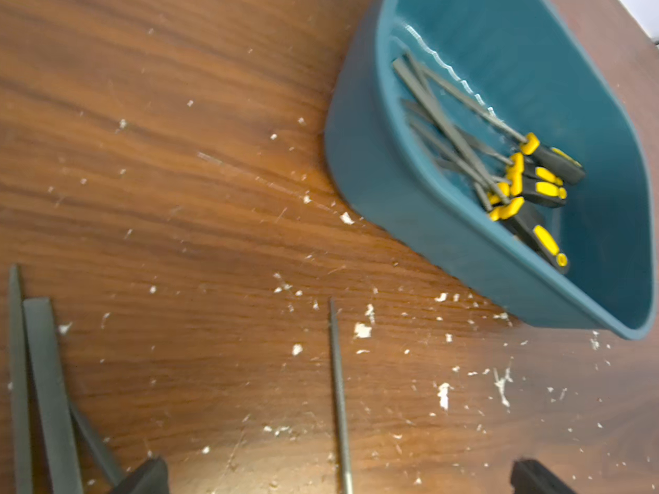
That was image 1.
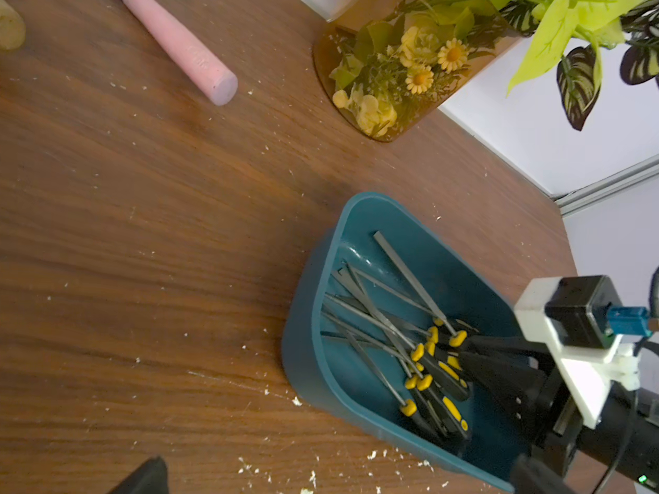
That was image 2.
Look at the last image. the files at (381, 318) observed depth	311 mm
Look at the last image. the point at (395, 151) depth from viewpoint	445 mm
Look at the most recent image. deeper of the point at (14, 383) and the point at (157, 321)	the point at (157, 321)
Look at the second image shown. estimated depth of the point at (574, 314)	193 mm
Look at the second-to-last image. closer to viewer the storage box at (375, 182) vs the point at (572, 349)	the storage box at (375, 182)
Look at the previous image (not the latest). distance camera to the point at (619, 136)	271 mm
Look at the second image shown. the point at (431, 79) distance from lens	346 mm
